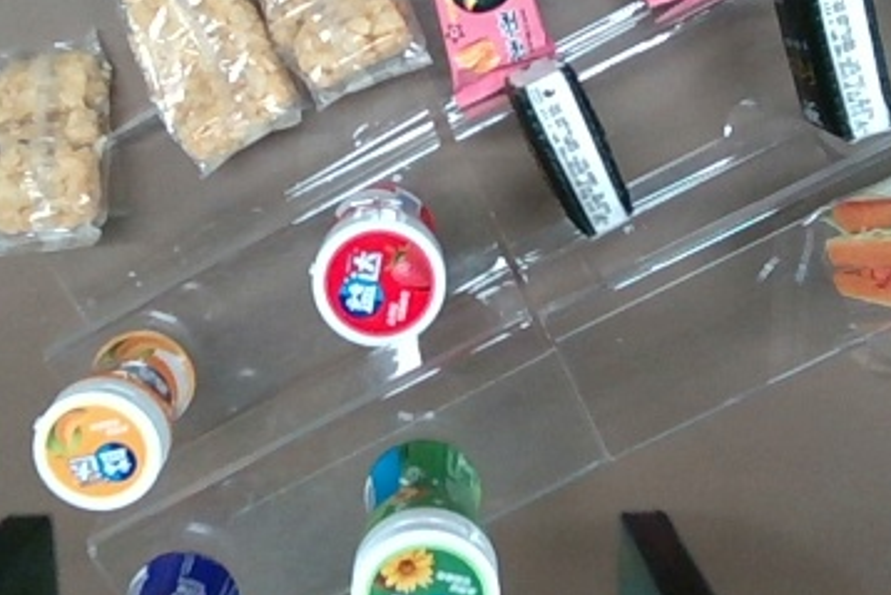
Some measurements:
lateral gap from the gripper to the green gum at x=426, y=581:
right by 1.6 cm
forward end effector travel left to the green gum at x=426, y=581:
18.1 cm
